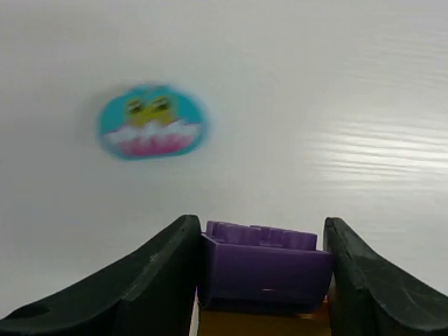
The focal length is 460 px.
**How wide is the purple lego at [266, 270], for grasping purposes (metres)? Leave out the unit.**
0.032

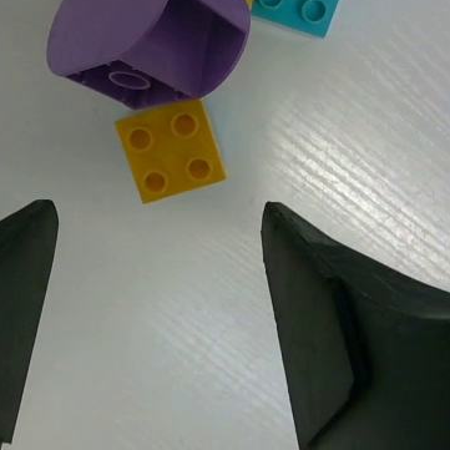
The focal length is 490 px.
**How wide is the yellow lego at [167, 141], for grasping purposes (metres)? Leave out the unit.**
0.031

